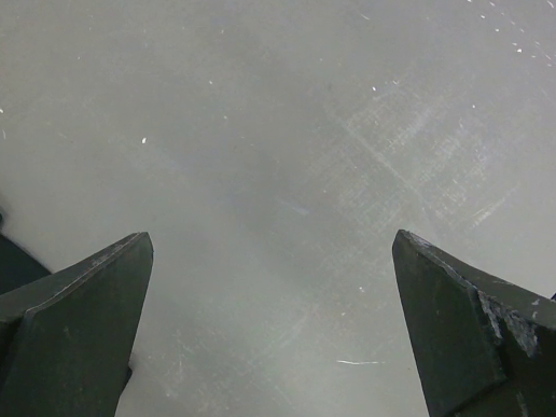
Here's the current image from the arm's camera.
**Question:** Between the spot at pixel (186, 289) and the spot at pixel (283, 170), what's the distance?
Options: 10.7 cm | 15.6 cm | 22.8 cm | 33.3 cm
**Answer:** 10.7 cm

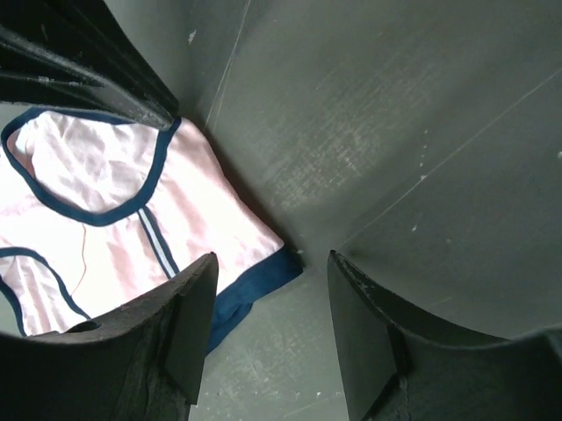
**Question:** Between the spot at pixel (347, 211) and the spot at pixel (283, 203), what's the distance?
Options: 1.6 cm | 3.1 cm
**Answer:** 3.1 cm

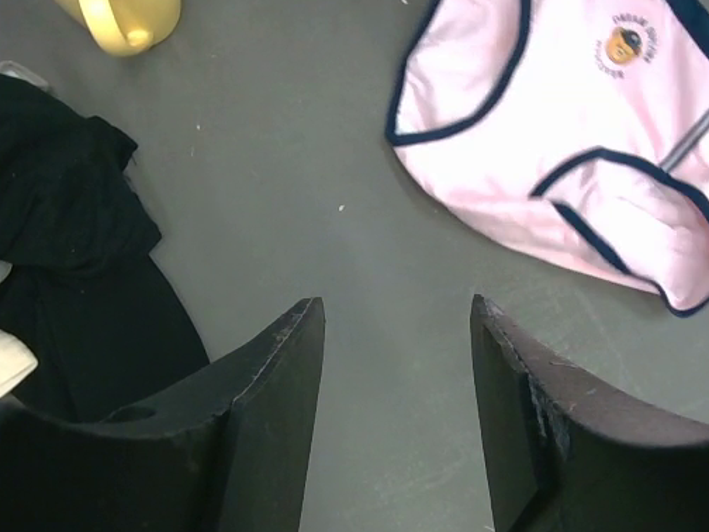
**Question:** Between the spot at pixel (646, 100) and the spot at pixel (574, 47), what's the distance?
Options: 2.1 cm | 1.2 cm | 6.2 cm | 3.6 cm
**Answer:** 6.2 cm

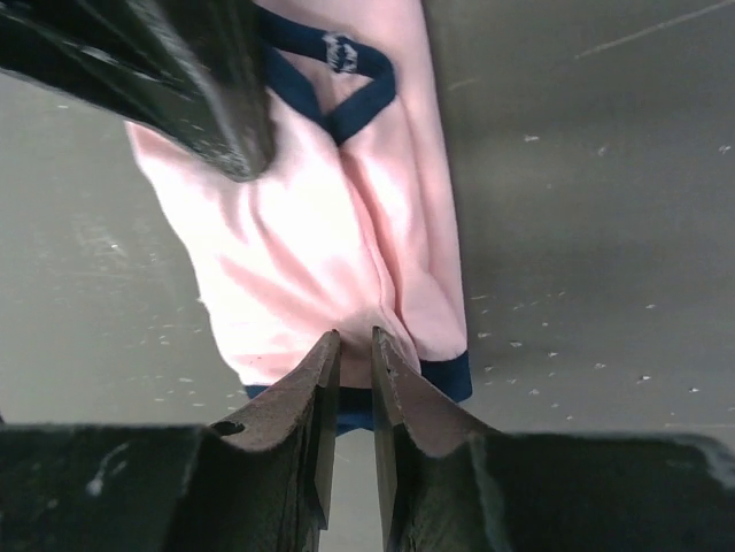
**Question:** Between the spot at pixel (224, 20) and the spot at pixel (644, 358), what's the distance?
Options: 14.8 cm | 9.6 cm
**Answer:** 14.8 cm

